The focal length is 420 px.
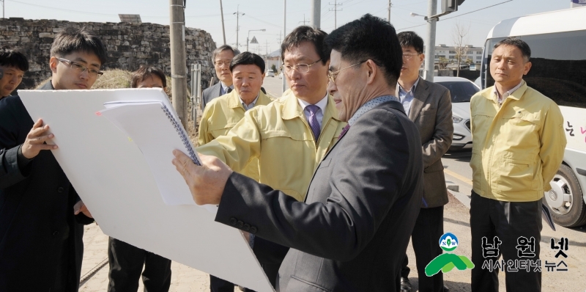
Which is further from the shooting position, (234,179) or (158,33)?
(158,33)

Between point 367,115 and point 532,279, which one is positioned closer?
point 367,115

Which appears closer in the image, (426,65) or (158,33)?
(426,65)

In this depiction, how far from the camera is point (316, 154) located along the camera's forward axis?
2.28 m

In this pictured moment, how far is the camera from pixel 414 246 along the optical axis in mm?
3285

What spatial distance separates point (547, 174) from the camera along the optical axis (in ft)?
9.96

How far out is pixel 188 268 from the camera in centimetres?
385

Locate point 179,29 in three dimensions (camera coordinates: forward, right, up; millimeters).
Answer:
(5344, -1436, 1473)

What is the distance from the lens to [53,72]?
7.16ft

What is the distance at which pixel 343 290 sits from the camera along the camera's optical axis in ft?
4.25

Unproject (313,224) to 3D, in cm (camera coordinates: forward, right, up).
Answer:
(110, 5, -20)

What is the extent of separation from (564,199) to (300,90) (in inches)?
170

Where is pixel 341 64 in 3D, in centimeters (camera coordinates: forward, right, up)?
(141, 16, 27)

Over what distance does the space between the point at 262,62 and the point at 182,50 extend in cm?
207

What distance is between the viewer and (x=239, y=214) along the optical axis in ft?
3.80

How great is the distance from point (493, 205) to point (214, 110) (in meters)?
2.35

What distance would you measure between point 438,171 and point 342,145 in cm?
226

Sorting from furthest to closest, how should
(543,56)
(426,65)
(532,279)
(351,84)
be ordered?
(426,65) > (543,56) > (532,279) > (351,84)

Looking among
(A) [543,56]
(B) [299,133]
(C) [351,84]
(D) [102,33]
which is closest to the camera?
(C) [351,84]

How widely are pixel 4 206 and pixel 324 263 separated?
158cm

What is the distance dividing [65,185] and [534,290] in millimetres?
3030

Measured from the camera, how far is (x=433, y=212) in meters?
3.24

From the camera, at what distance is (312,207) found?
114cm
